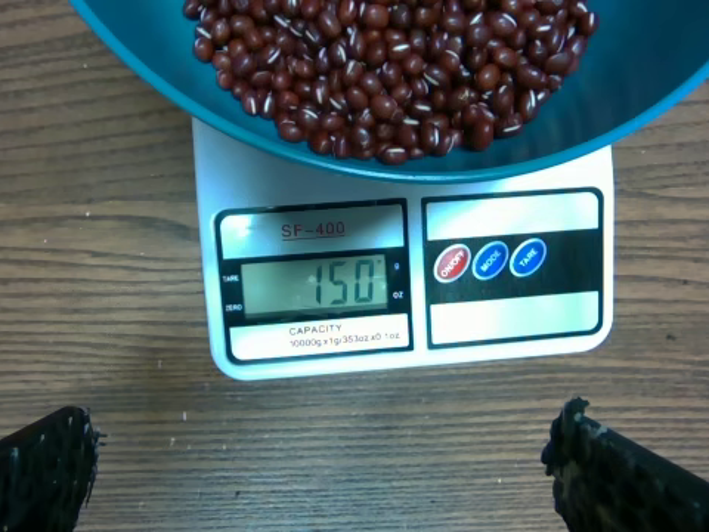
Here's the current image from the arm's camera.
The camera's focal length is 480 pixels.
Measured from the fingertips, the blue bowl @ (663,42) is 12.0 centimetres away.
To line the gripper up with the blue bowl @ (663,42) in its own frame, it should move 8.0 centimetres to the right and 7.0 centimetres up.
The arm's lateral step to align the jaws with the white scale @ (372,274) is 1.6 centimetres to the right.
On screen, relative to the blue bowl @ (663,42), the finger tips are lower.
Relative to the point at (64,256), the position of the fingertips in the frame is lower.
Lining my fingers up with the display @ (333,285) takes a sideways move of 0.2 centimetres to the right.
